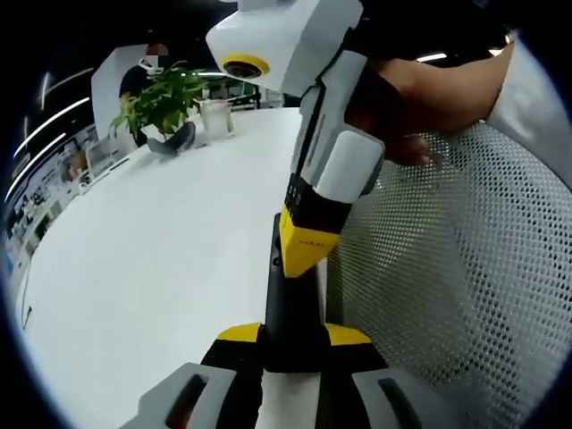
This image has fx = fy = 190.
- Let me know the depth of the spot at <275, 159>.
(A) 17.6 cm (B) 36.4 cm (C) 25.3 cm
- B
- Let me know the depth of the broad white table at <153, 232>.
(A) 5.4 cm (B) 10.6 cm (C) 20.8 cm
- C
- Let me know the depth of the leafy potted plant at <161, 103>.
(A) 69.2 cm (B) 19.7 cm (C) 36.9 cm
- C
